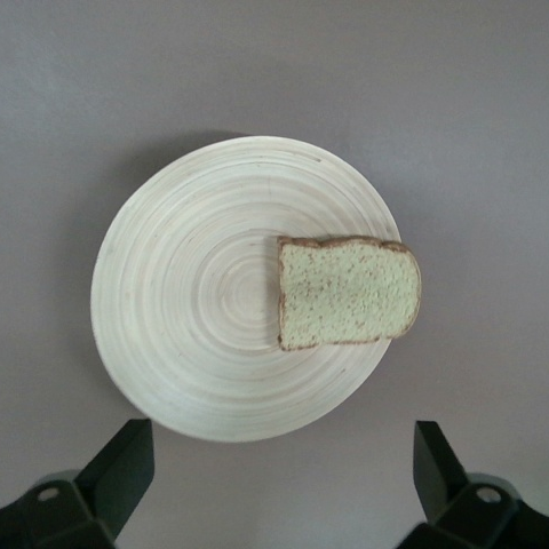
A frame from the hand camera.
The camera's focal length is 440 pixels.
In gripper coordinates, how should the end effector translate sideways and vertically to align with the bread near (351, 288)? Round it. You'd move 2 in right and 1 in up.
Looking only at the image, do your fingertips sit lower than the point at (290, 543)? No.
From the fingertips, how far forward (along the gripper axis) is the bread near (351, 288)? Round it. Roughly 11 in ahead of the tips.
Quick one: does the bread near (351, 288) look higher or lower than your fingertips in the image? In the image, the bread near (351, 288) appears higher than the fingertips.
